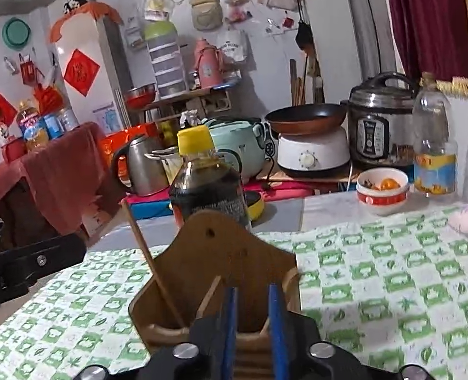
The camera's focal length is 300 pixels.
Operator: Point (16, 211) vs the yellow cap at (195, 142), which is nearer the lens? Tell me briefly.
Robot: Looks like the yellow cap at (195, 142).
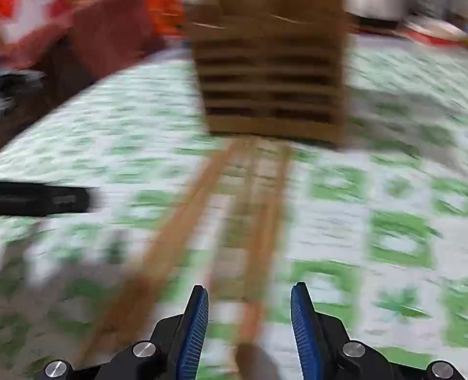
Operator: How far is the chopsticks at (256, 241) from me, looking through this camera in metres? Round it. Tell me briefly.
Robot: It's about 0.19 m away.
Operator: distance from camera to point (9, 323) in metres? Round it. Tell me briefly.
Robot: About 0.16 m.
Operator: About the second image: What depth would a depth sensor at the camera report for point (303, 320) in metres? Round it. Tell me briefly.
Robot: Point (303, 320) sits about 0.09 m away.
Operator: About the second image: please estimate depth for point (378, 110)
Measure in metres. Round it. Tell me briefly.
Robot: I'd say 0.30 m.
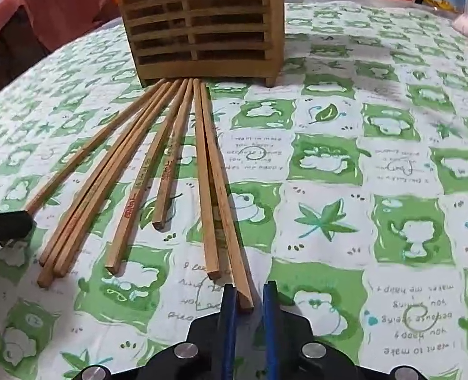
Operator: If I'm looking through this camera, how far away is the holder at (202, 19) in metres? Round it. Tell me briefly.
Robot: About 0.23 m.
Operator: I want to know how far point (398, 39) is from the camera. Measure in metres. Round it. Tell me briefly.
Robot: It's 0.33 m away.
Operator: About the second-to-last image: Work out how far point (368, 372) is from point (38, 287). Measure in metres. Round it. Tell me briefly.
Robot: About 0.23 m.
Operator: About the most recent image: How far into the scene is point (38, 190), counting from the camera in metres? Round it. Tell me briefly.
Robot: Roughly 0.20 m from the viewpoint.
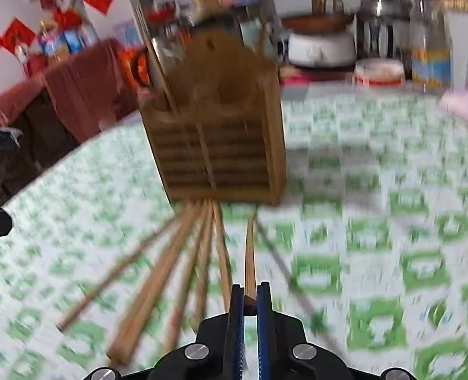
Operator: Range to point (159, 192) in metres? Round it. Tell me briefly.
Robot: The camera is 0.41 m from point (159, 192).
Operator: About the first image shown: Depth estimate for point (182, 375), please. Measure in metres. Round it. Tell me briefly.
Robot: About 0.07 m.
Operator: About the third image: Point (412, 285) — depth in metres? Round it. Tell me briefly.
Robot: The camera is 0.11 m from point (412, 285).
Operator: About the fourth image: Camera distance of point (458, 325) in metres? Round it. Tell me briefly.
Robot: 0.15 m from the camera.
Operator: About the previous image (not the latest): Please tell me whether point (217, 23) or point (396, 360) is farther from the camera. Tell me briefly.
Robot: The more distant is point (217, 23).
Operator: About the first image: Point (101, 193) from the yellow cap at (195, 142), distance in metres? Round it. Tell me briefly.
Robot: Just about 2.07 m.
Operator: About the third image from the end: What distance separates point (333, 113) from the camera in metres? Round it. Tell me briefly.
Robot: Depth: 0.24 m.
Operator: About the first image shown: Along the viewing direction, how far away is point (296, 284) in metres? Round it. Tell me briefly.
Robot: Depth: 0.24 m.
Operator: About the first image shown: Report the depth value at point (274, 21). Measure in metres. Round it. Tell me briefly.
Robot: I'd estimate 2.07 m.
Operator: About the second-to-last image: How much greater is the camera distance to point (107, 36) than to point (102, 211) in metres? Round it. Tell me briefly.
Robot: That's about 0.37 m.
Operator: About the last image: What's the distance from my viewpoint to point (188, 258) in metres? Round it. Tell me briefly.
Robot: 0.28 m.
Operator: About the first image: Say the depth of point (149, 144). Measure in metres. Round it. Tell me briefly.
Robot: Close to 1.08 m.
